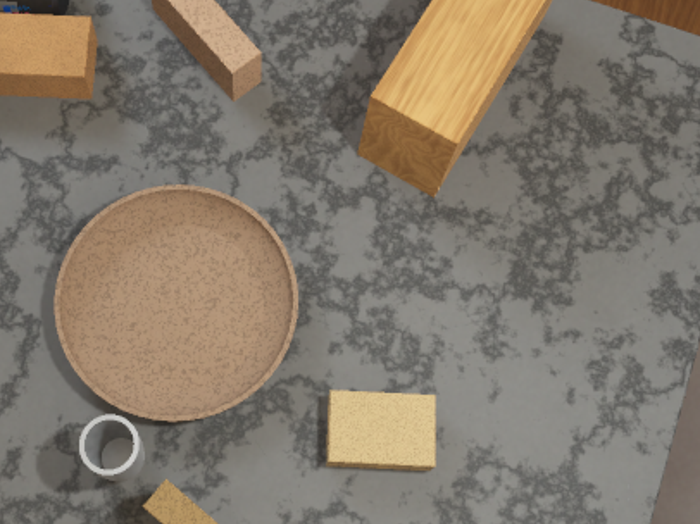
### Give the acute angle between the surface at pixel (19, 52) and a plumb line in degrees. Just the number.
90

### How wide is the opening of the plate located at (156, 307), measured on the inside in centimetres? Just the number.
20.0

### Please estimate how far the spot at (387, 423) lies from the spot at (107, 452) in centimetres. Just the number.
23.6

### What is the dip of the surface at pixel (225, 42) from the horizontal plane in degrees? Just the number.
0

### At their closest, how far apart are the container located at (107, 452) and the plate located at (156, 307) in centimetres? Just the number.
1.2

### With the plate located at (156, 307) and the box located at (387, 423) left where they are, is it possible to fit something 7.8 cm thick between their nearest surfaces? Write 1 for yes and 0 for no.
0

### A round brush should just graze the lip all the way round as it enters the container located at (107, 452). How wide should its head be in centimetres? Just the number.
3.9

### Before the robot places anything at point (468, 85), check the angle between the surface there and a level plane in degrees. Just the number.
0

